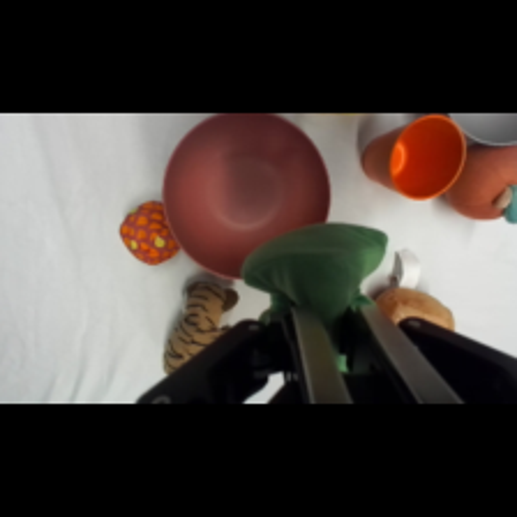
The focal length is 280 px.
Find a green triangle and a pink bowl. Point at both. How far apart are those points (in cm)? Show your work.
Green triangle: pixel (317, 264), depth ~ 12.6 cm
Pink bowl: pixel (245, 185), depth ~ 34.1 cm
Gap in the image plane ~ 10.4 cm
Depth gap = 34.1 - 12.6 = 21.5 cm
Distance = sqrt(gap in the image plane**2 + depth gap**2) = sqrt(10.4**2 + 21.5**2) = 23.9 cm
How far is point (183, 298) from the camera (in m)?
0.382
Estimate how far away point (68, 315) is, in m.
0.372
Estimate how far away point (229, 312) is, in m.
0.396
